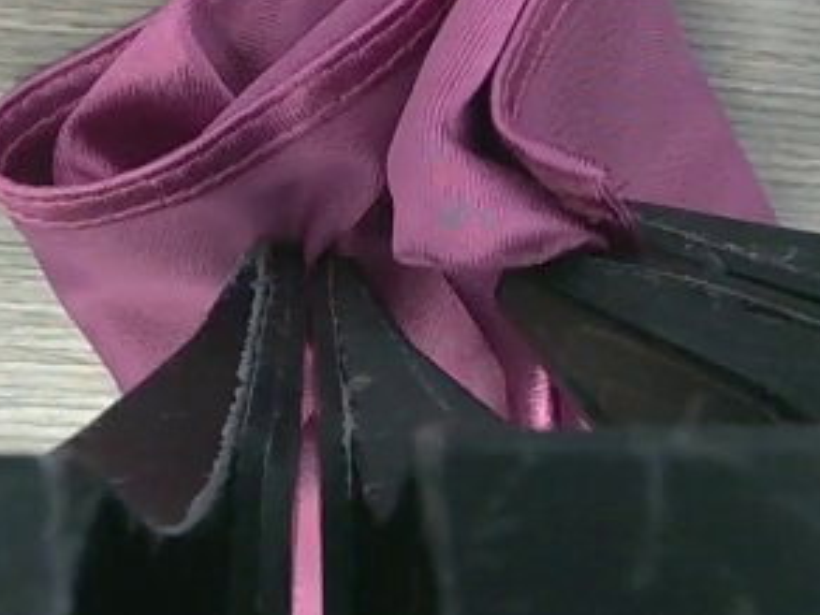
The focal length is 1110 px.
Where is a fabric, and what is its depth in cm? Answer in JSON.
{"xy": [428, 77], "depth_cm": 12.4}
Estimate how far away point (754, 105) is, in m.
0.168
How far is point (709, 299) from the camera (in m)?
0.106
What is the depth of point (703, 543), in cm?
3.2
